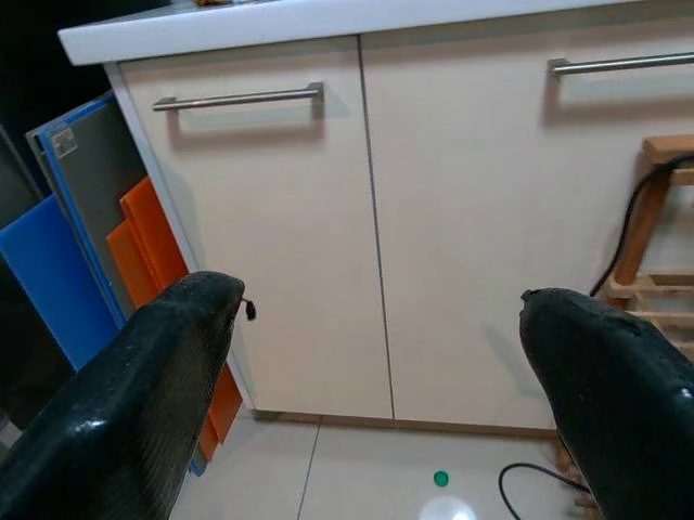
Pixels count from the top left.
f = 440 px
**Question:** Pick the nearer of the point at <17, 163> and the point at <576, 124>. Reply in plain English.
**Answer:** In this photo, of the point at <17, 163> and the point at <576, 124>, the one closer to the camera is the point at <576, 124>.

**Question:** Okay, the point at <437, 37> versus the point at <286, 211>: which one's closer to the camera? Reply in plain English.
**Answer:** Checking the point at <437, 37> against the point at <286, 211>, the one with less depth is the point at <437, 37>.

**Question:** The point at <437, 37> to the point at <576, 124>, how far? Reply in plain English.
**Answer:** As the crow flies, the point at <437, 37> to the point at <576, 124> is 17.0 cm.

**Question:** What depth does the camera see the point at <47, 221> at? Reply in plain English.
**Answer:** Looking through the camera, the point at <47, 221> is about 51.1 cm away.

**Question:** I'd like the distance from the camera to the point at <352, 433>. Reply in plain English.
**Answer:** The camera is separated from the point at <352, 433> by 89.5 cm.

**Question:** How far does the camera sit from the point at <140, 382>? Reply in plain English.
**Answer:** From the viewpoint of this photo, the point at <140, 382> is 6.0 cm away.

